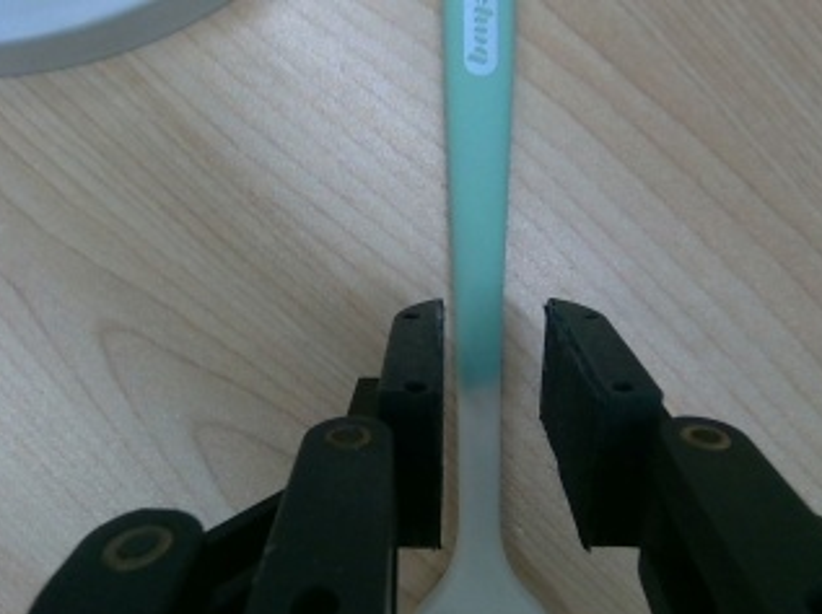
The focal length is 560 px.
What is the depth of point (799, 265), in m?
0.127
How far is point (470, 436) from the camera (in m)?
0.111
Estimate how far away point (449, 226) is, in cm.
12.2
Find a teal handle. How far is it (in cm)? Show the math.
Location: (481, 307)
Edge pixels: (449, 194), (506, 194)
Size in pixels = 506 − 449 = 57 px
True size ≈ 1.2 cm
Distance from the camera = focal length × true size / size in pixels = 560 × 1.2 / 57 = 11.8 cm
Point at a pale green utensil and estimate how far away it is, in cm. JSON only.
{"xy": [481, 591], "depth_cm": 11.3}
